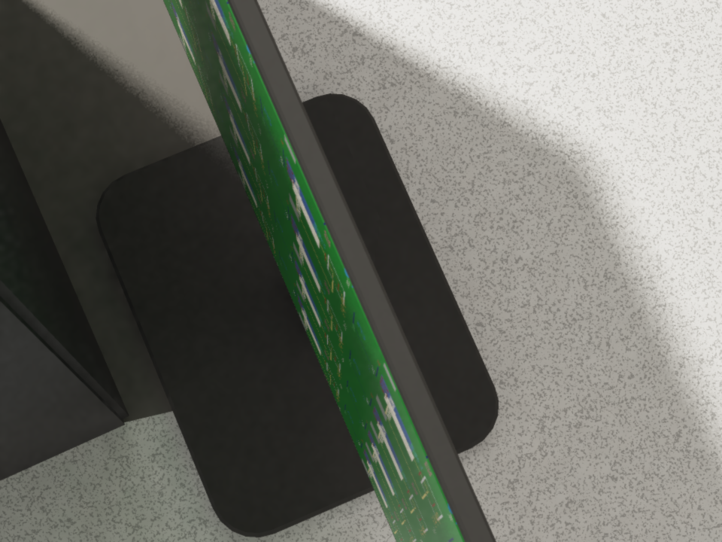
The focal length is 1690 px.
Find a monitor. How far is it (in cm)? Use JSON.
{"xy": [252, 326], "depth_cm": 94.4}
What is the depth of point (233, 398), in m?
0.935
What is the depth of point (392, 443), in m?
0.619
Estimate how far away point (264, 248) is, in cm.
95.3
